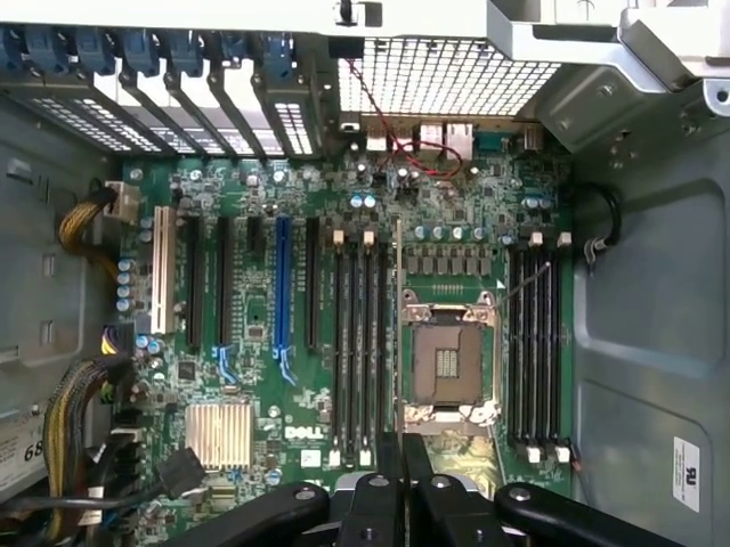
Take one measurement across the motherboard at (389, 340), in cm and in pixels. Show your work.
True size ~ 30.3 cm
Edge pixels: (136, 352), (570, 332)
Apparent size = sqrt((570 - 136)**2 + (352 - 332)**2) = 434 px
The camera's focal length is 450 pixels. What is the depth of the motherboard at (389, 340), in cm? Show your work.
Depth = focal length * true size / apparent size = 450 * 30.3 / 434 = 31.4 cm
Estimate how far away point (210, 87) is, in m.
0.211
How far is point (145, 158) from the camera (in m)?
0.317
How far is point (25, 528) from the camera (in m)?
0.256
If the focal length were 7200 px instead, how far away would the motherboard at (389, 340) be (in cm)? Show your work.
Depth = focal length * true size / apparent size = 7200 * 30.3 / 434 = 502.7 cm
